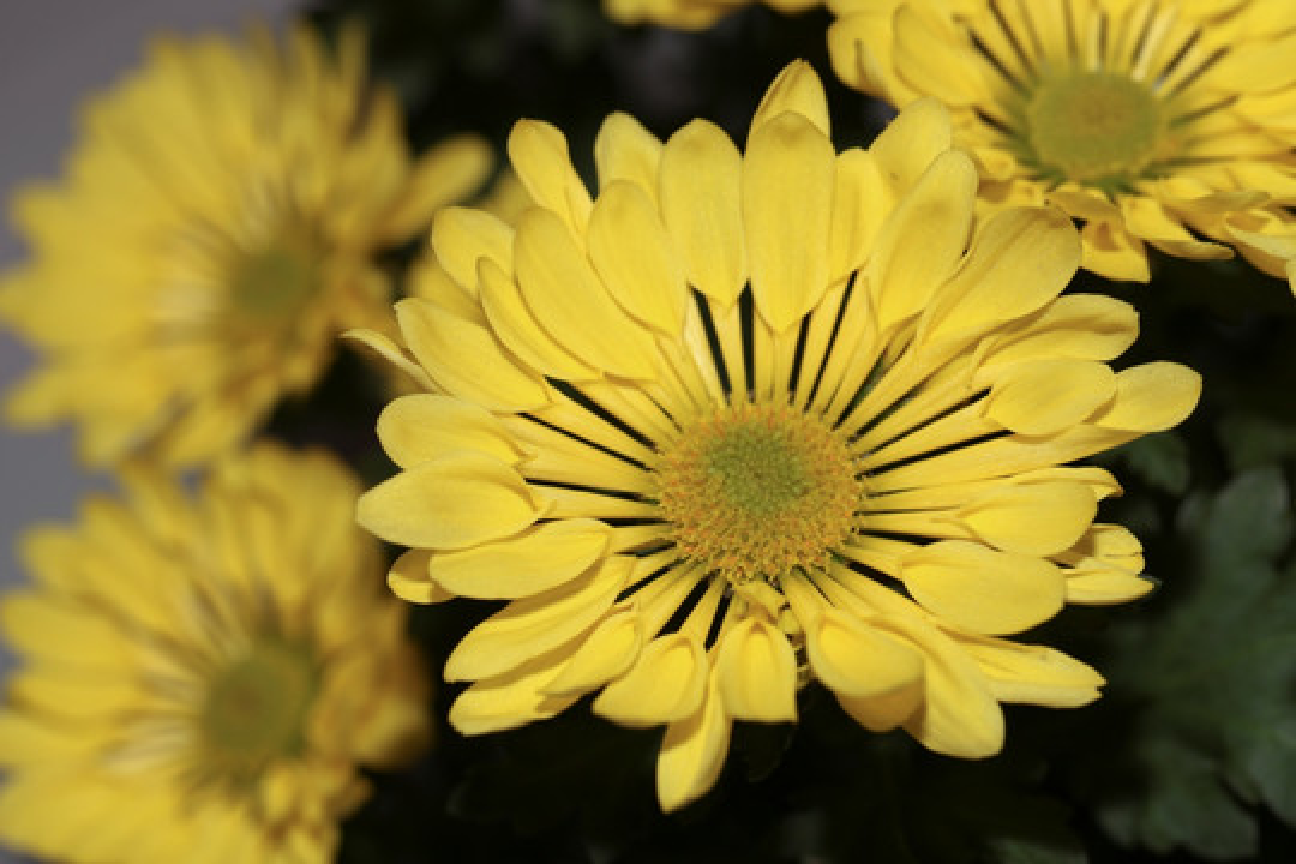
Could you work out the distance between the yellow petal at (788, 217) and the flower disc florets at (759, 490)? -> 2.5 centimetres
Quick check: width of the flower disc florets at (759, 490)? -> 1.6 centimetres
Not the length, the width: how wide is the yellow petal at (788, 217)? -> 0.7 centimetres
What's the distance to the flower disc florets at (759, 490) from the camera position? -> 18.4 centimetres
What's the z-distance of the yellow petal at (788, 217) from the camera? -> 17.1 centimetres
